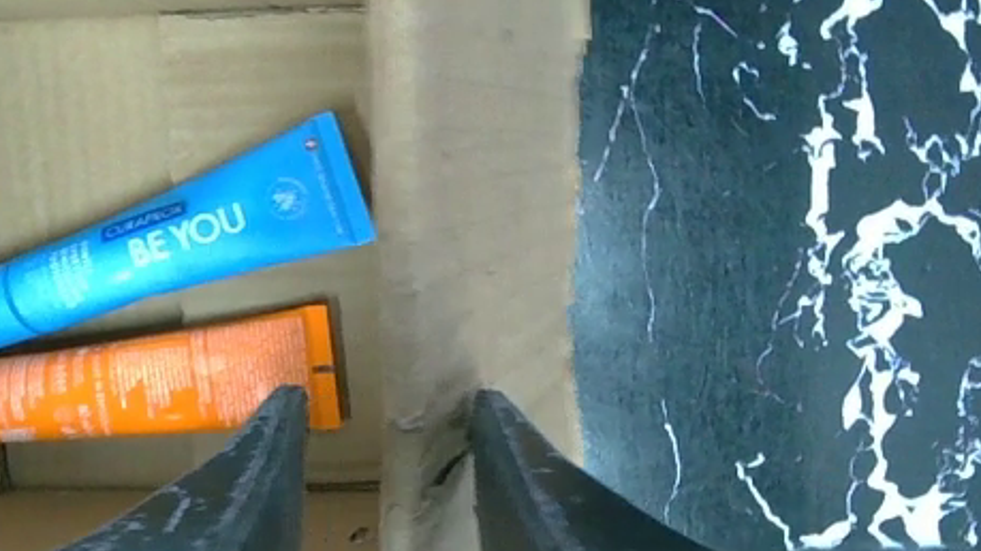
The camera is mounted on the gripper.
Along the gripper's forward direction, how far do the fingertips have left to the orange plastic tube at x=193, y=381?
about 8.4 centimeters
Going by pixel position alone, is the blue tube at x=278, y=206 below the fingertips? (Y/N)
N
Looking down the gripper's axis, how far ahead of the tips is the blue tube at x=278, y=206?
about 12.4 centimeters
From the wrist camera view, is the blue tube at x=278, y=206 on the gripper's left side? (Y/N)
Y
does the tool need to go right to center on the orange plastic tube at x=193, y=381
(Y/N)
N
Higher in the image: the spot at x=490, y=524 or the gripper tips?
the gripper tips
